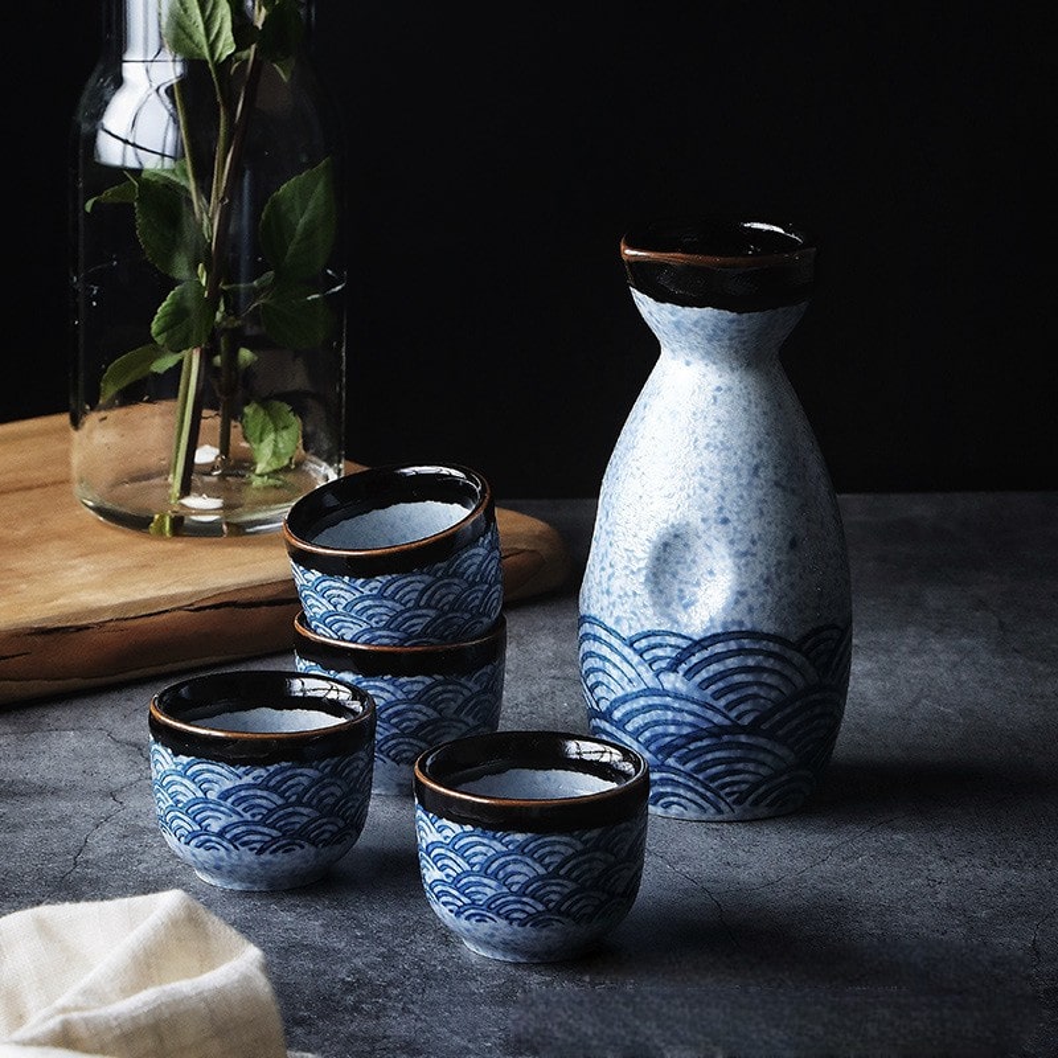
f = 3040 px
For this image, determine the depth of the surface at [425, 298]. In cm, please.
110.0
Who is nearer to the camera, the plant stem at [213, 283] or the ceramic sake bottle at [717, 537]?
ceramic sake bottle
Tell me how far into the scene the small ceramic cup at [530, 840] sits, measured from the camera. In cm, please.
66.3
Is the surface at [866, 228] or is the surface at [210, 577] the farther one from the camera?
surface at [866, 228]
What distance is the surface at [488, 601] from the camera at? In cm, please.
76.1
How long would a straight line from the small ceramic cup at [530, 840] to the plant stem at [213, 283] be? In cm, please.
28.7
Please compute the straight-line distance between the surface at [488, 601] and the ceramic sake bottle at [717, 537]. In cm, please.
6.3
